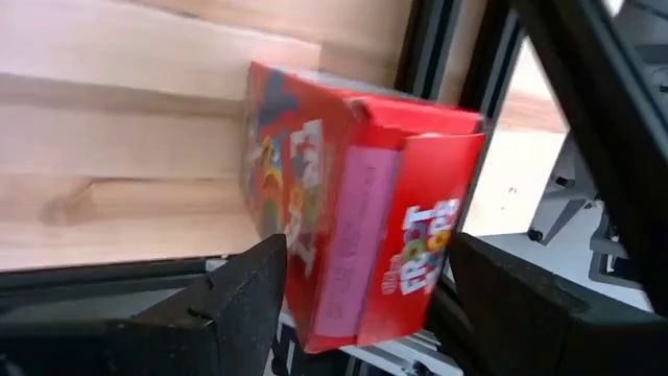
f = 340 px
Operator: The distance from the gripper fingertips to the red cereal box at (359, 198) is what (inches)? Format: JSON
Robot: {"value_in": 1.3}
